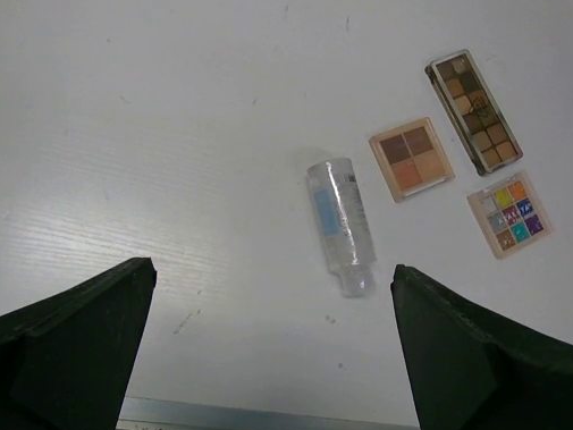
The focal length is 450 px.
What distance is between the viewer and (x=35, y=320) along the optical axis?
0.090m

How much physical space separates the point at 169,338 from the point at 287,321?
10.0 centimetres

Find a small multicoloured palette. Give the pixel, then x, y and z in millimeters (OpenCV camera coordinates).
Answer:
(506, 215), at (223, 0, 449)

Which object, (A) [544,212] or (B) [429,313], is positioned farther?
(A) [544,212]

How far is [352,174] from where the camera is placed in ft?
1.274

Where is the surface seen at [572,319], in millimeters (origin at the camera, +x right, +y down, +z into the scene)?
(290, 106, 446)

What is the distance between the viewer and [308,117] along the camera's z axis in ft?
1.397

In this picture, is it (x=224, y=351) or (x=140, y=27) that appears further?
(x=140, y=27)

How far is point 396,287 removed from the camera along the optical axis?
0.474 ft

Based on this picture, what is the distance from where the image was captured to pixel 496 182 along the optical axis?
0.457m

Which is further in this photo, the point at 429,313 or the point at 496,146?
the point at 496,146

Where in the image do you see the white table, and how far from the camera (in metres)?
(153, 82), 0.401 metres

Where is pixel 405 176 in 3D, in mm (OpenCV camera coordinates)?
(115, -37, 430)

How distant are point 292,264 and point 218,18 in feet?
0.799

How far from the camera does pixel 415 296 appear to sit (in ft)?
0.401

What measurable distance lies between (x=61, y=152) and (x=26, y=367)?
337 mm

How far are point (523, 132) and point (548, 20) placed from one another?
0.148 meters

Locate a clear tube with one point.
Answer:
[339, 224]

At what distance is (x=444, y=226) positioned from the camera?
1.426 ft

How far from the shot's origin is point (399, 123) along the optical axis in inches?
17.53

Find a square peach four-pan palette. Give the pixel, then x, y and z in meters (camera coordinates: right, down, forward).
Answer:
(412,157), at (0.123, -0.056, 0.435)

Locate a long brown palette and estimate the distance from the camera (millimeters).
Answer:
(475, 112), 461 millimeters
